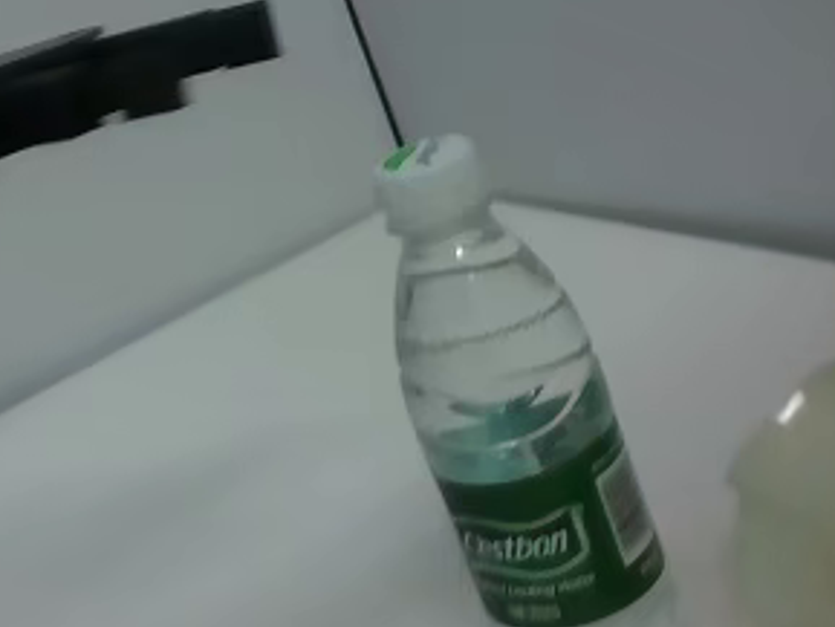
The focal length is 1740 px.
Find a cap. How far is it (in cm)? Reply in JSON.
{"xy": [431, 183], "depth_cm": 49.5}
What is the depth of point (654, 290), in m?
0.807
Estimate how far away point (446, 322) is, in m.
0.509
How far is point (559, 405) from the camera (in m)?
0.508
